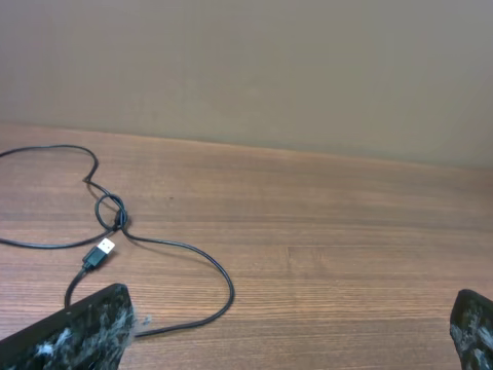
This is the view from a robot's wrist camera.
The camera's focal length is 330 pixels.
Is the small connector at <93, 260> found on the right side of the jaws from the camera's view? No
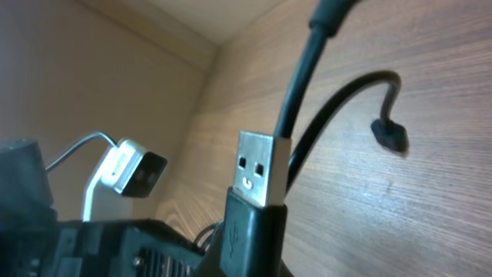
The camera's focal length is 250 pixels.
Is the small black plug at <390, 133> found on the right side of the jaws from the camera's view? Yes
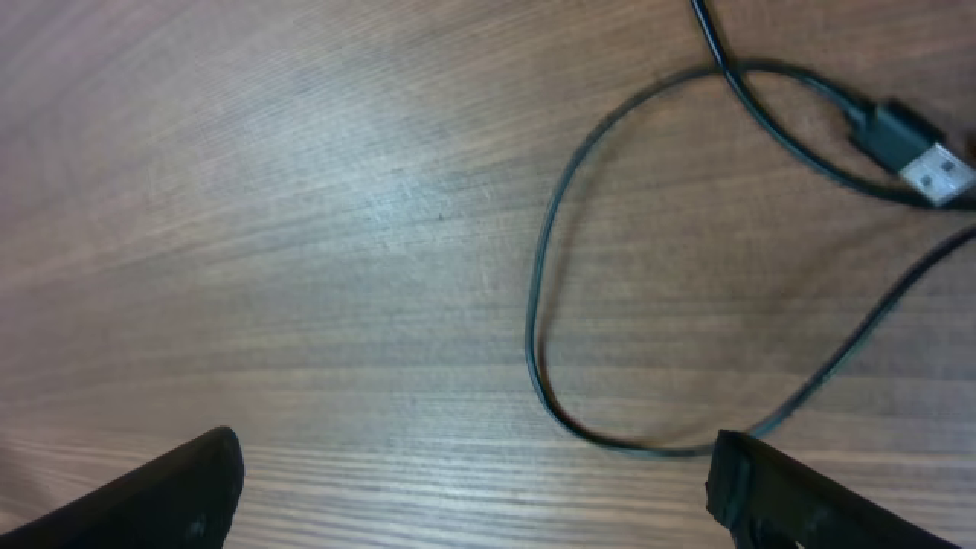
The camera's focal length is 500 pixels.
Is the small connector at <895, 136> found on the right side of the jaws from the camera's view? Yes
